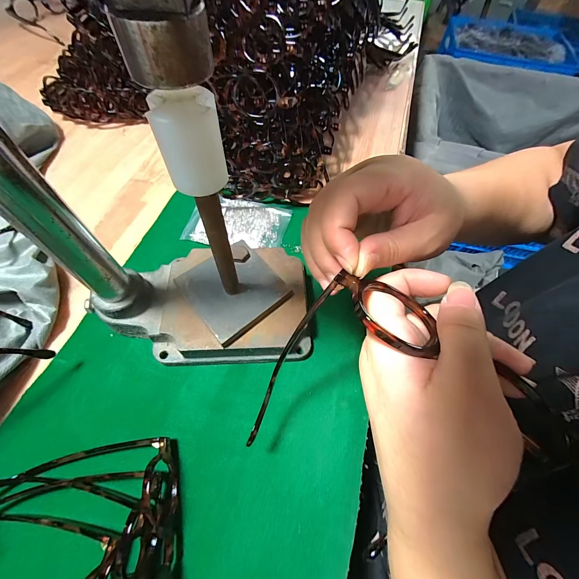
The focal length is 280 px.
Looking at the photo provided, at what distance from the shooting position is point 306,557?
0.657ft

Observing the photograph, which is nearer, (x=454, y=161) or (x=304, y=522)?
(x=304, y=522)

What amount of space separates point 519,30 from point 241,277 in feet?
8.052

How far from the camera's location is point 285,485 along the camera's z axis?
8.76 inches

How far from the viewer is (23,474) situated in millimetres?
214

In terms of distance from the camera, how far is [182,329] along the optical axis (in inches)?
9.84

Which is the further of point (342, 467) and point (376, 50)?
point (376, 50)

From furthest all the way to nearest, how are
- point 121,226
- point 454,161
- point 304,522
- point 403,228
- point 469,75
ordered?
point 469,75
point 454,161
point 121,226
point 304,522
point 403,228

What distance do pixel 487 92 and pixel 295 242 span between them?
3.307ft

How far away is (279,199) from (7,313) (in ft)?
1.010

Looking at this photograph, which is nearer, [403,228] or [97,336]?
[403,228]

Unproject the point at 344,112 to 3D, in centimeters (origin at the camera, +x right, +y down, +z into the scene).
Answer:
(9.3, -29.8, 47.7)

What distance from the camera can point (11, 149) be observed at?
5.52 inches

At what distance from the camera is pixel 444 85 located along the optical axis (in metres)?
0.893

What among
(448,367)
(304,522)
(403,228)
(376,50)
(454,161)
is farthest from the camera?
(454,161)

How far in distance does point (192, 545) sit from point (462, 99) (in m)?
1.245

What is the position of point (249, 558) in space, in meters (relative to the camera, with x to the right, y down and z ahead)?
(-0.028, 0.191, 0.201)

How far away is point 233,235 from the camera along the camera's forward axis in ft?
1.095

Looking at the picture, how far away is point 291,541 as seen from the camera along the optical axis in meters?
0.205

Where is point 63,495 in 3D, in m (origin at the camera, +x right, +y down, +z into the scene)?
(-0.175, 0.159, 0.219)

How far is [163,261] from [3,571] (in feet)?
0.866

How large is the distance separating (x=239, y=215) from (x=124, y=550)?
12.18 inches

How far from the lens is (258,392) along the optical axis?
0.839ft
